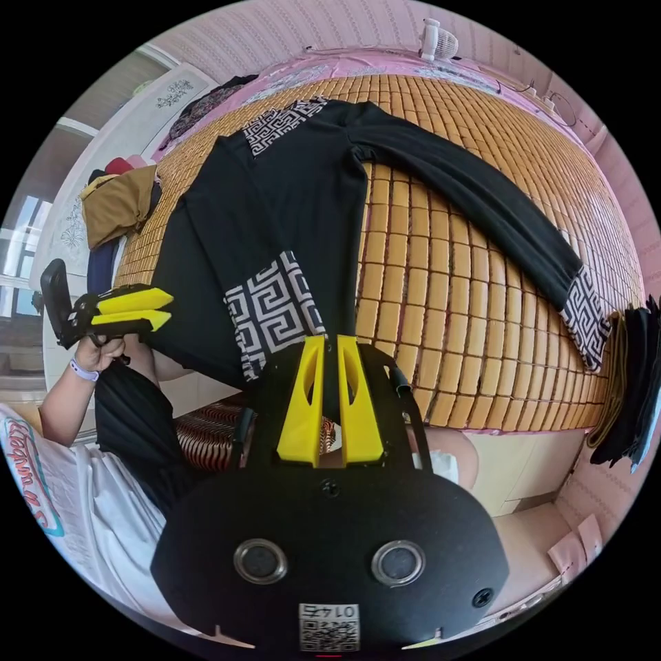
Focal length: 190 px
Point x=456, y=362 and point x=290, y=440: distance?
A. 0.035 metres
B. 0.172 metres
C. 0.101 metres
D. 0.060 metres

B

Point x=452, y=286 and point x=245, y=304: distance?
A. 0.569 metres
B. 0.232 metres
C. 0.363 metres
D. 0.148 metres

B

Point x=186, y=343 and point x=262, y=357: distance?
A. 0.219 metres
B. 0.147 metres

B

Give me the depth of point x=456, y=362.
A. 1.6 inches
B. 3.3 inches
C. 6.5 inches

C

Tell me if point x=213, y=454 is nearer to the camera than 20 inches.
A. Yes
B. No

A

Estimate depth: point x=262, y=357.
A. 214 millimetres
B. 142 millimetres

A

